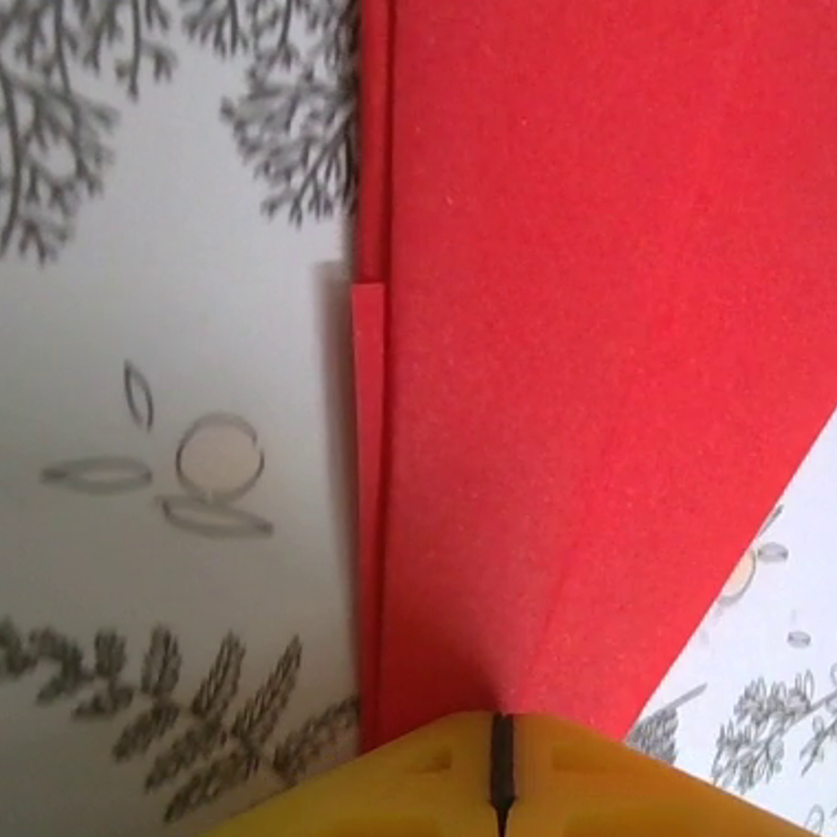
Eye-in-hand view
Operator check: the red paper at column 659, row 135 left or right of TCP?
a. left
b. right
Answer:
b. right
tcp to the red paper at column 659, row 135 along the approach axis, how far
a. 27 mm
b. 70 mm
c. 44 mm
Answer:
a. 27 mm
Hand frame: the red paper at column 659, row 135's up/down offset from the tool axis?
a. 62 mm up
b. 62 mm down
Answer:
a. 62 mm up
